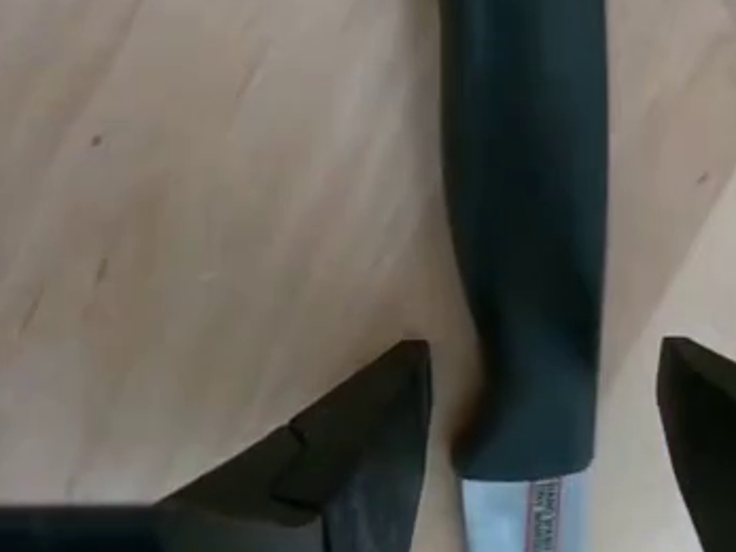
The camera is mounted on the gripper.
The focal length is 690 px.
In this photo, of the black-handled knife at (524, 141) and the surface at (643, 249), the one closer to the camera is the black-handled knife at (524, 141).
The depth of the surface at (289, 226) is 10.1 cm.
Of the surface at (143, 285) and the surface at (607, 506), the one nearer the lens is the surface at (143, 285).
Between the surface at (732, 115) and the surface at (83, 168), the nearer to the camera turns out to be the surface at (83, 168).
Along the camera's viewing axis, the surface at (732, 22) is 11.0 cm out.
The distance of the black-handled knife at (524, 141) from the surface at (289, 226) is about 3.6 cm.
